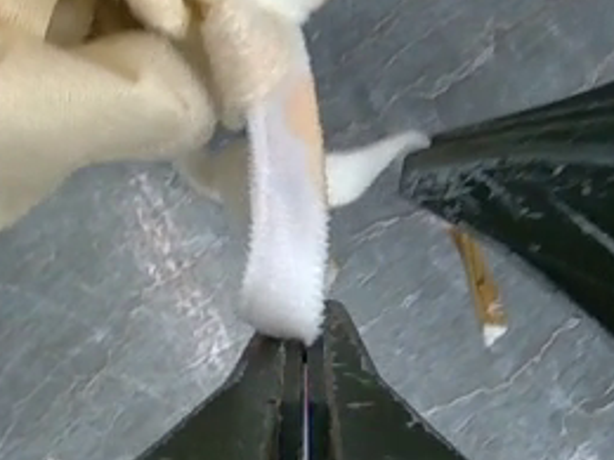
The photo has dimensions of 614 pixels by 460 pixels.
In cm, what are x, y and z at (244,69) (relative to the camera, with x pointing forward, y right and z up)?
(14.0, -0.9, 2.4)

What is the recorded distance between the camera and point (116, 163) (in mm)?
287

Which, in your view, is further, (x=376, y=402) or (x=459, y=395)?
(x=459, y=395)

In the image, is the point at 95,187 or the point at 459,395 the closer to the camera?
the point at 95,187

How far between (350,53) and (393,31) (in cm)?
1.8

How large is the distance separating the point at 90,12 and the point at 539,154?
9.6cm

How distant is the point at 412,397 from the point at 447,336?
0.084 ft

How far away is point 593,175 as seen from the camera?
0.616 feet

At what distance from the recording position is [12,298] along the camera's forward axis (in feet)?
0.904

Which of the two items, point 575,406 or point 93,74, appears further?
point 575,406

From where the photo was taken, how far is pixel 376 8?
1.033 ft

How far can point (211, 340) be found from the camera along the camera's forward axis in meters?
0.301

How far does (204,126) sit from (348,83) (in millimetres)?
172

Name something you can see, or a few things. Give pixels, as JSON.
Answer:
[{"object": "white cushion tie", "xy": [289, 241]}]

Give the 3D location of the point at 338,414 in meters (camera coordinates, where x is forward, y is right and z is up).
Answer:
(0.098, 0.003, -0.019)

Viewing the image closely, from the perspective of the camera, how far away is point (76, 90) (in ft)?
0.440

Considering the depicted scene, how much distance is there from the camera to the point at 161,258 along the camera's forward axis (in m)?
0.292

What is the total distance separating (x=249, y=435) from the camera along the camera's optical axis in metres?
0.093
